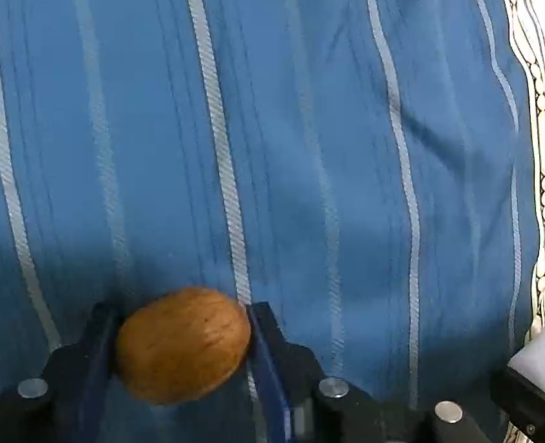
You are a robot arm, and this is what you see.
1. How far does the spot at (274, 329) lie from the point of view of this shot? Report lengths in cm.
10.8 centimetres.
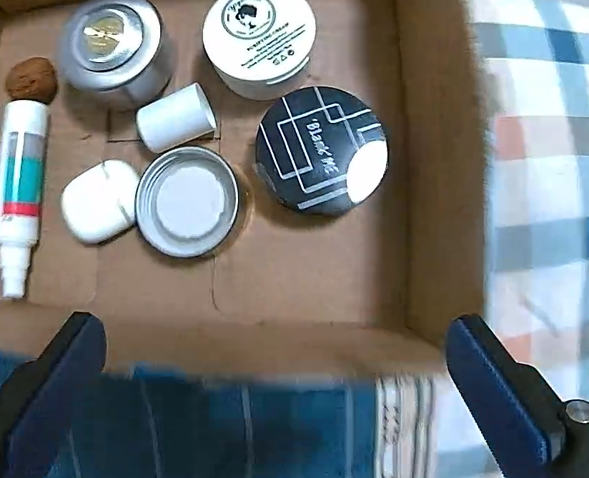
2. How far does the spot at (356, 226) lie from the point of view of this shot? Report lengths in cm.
26.8 centimetres.
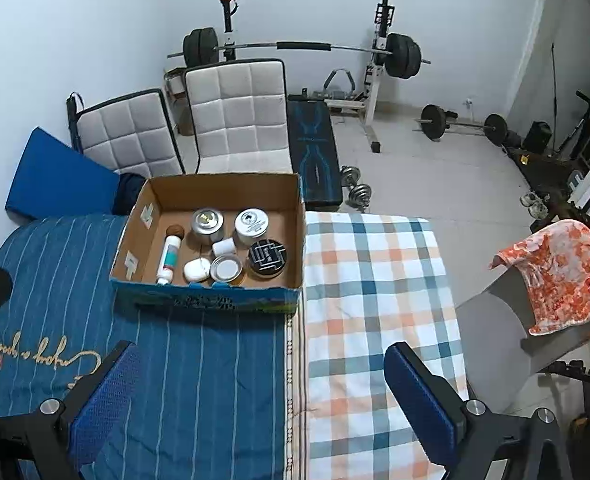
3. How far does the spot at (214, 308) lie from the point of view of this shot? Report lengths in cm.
51.0 centimetres.
